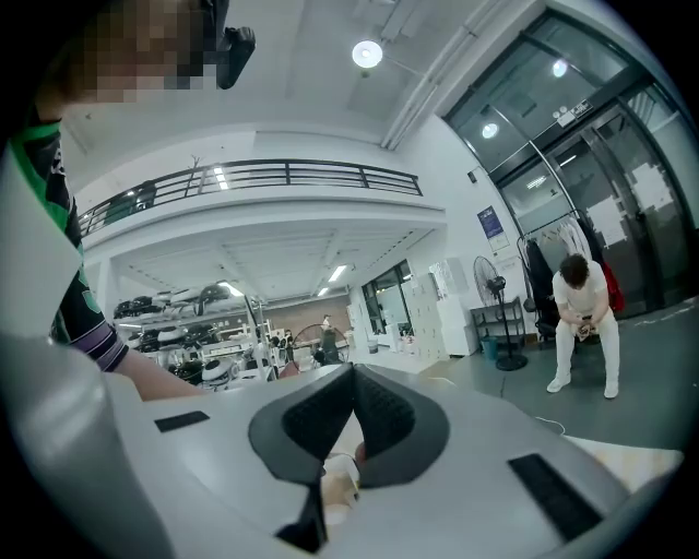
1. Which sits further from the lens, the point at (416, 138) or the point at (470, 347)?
The point at (416, 138)
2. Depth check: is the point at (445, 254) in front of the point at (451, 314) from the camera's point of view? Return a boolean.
False
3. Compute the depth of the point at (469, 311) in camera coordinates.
255 centimeters
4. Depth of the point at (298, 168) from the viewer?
234 centimeters
